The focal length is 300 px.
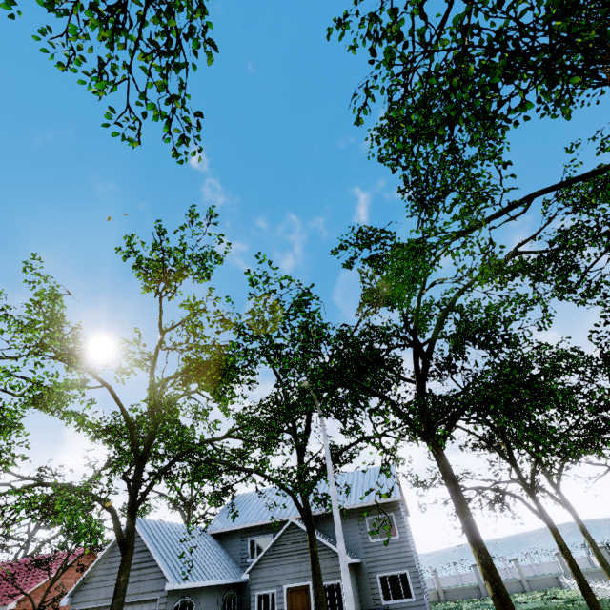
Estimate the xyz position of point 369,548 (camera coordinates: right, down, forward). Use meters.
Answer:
(4.29, 16.23, 20.33)

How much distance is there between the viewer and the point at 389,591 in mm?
18812

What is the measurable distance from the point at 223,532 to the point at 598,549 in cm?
2721

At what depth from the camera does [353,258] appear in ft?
32.0

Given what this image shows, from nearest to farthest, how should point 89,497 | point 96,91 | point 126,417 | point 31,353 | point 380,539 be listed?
point 96,91 → point 31,353 → point 89,497 → point 126,417 → point 380,539

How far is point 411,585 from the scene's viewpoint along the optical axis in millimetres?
18625

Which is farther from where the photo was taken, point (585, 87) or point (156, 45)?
point (585, 87)

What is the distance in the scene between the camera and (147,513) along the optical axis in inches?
1710

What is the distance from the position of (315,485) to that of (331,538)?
40.0ft

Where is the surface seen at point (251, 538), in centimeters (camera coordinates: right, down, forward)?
(-403, 1743, 2281)

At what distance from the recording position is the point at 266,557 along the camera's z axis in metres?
19.3

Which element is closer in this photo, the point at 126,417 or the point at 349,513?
the point at 126,417

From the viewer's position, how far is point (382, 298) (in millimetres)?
14945

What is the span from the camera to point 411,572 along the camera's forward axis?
19.0 meters

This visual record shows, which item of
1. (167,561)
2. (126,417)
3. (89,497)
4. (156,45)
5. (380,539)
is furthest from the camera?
(380,539)

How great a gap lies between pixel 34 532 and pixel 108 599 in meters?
37.7

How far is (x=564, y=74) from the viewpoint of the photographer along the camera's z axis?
17.9 feet

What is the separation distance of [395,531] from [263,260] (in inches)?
854

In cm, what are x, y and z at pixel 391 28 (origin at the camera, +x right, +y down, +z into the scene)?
(134, -430, 474)

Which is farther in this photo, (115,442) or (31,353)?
(115,442)

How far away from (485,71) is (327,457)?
11921 millimetres

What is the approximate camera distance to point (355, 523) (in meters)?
21.4

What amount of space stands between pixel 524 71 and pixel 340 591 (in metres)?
23.4
